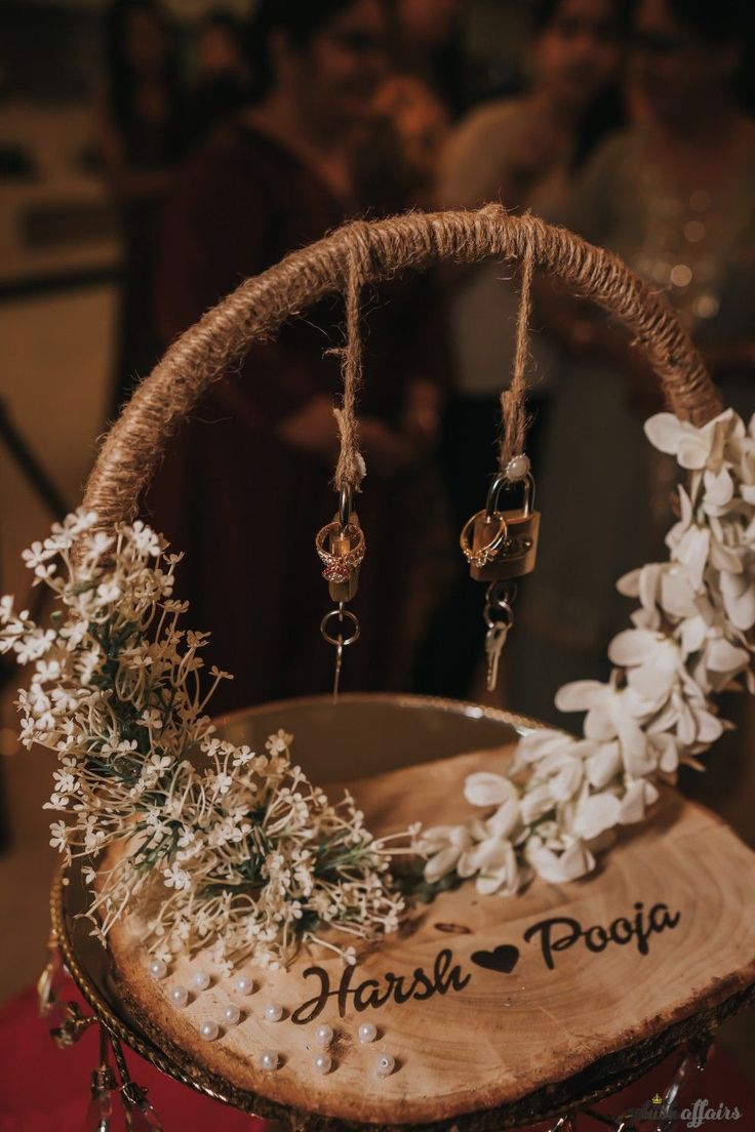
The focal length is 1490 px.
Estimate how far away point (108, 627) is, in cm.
47.9
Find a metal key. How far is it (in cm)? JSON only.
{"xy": [497, 624], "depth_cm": 52.9}
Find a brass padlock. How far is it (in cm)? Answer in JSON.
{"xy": [503, 534], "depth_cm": 50.5}
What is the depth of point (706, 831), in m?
0.584
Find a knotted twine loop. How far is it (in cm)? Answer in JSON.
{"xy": [351, 376], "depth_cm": 47.0}
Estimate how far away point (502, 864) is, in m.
0.554
